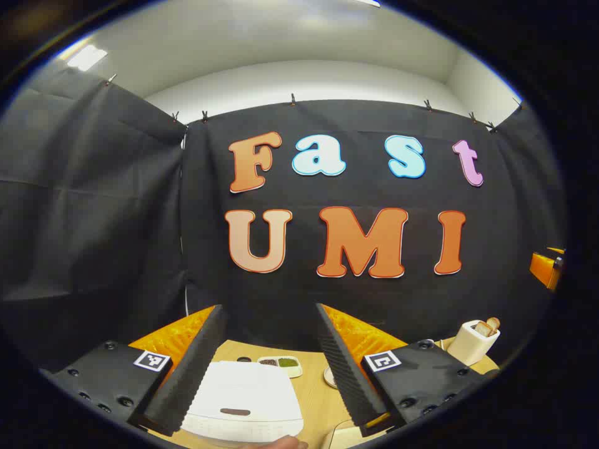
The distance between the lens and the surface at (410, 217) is 28.8 inches.
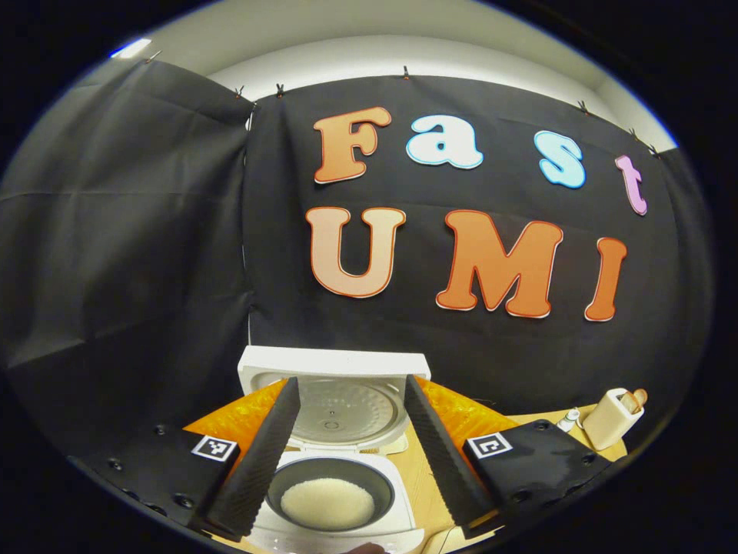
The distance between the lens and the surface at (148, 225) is 18.1 inches.
